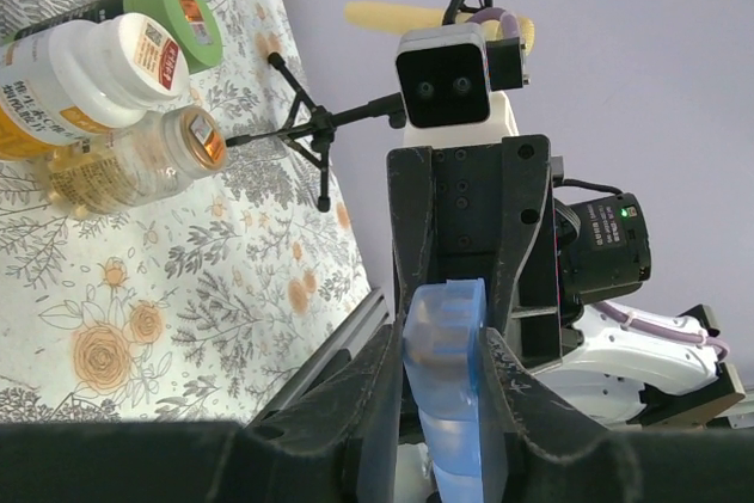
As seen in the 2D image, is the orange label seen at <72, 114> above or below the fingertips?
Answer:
In the 2D image, the orange label seen at <72, 114> is above the fingertips.
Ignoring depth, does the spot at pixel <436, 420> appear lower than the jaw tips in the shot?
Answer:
Yes.
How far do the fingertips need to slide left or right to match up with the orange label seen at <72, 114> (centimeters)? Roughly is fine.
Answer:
Best guess: 17cm to the left.
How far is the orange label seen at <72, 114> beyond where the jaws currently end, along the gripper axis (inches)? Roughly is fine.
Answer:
5in ahead.
